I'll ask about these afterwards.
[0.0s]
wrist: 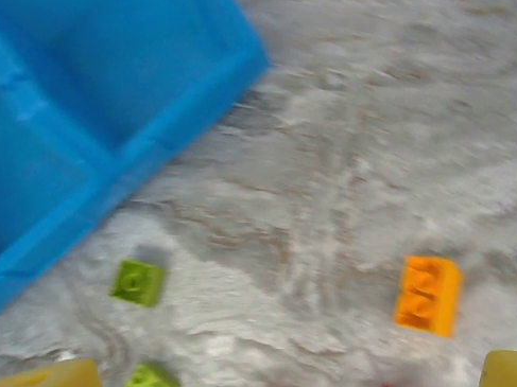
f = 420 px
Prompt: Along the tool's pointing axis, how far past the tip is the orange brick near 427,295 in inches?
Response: about 6 in

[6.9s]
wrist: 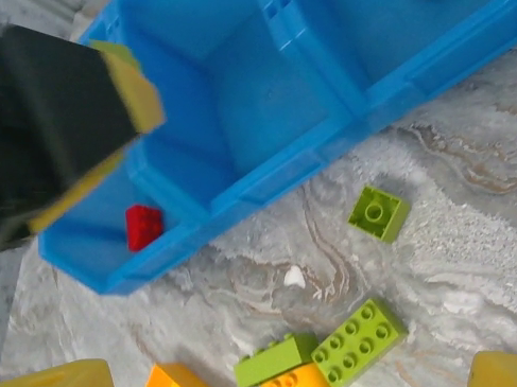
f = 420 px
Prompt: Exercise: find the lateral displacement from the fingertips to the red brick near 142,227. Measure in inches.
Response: left 6 in

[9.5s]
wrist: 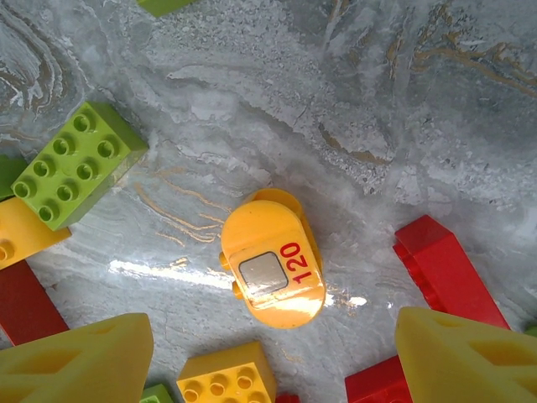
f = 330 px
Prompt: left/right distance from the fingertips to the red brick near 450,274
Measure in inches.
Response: right 3 in

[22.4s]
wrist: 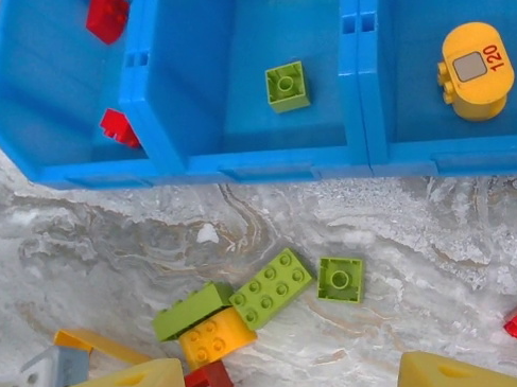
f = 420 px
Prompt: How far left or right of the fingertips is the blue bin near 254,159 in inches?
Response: left 1 in

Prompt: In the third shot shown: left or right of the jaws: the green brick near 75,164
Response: left

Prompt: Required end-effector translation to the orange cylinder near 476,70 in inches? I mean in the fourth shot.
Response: right 5 in, then up 2 in, then forward 9 in

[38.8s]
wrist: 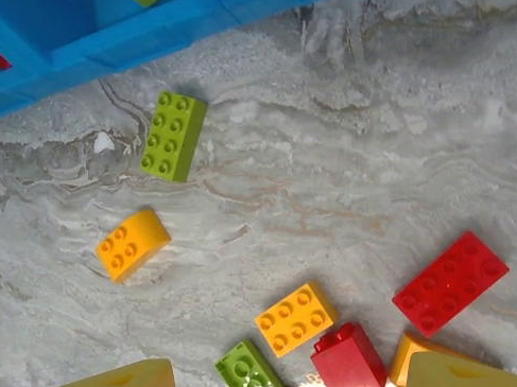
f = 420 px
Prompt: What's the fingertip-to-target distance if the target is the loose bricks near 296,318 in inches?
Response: about 7 in

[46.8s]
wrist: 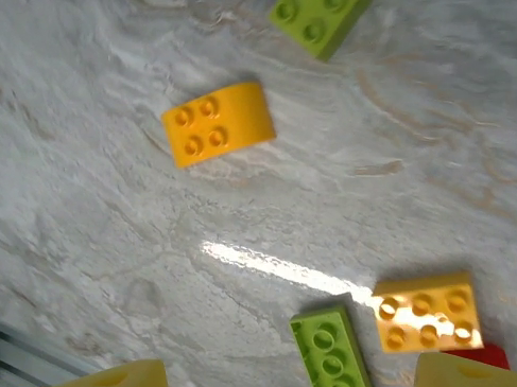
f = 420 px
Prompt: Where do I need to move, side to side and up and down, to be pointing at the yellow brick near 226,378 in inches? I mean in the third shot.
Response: left 1 in, then down 4 in

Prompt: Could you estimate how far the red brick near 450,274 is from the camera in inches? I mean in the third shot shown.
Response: about 6 in

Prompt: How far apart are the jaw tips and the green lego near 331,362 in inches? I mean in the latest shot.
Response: about 6 in

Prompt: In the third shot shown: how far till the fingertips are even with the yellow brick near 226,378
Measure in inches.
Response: about 2 in

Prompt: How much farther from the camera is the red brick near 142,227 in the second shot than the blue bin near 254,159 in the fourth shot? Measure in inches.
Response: 5 in

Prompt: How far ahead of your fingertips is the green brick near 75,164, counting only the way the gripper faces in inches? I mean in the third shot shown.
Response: about 3 in

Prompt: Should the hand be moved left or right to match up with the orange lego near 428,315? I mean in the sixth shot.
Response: right

